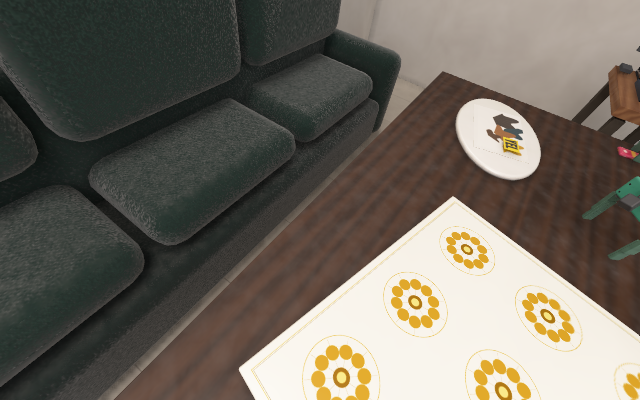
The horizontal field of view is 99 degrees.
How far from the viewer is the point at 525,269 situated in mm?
657

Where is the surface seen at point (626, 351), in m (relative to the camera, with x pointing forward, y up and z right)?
(0.559, -0.307, 0.621)

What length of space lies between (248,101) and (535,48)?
225.8 centimetres

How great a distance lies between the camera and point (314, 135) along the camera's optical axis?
1.47 meters

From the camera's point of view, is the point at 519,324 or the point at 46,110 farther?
the point at 46,110

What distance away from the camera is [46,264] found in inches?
31.08

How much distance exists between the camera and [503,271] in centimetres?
64.7

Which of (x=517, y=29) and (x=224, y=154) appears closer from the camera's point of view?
(x=224, y=154)

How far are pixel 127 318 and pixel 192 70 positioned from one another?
35.74 inches

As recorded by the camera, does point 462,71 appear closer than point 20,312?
No

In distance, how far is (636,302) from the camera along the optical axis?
64.4 cm

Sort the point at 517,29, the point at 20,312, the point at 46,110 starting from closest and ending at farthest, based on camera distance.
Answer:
the point at 20,312 < the point at 46,110 < the point at 517,29

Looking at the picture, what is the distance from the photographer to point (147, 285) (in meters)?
0.96

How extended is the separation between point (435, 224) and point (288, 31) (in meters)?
1.21

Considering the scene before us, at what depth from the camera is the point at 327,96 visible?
1.55 meters

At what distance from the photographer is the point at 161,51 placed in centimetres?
93.0

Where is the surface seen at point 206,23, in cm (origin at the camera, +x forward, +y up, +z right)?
(101.0, 64.5, -41.5)

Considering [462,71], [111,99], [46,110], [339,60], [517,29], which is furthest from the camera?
[462,71]

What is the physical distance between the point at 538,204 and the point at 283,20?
1.29 meters

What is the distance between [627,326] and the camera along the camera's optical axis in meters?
0.60

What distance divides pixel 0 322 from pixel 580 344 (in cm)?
133.2

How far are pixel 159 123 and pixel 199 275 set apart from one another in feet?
2.20

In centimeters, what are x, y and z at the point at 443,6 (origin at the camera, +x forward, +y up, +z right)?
(232.9, 163.1, 104.1)
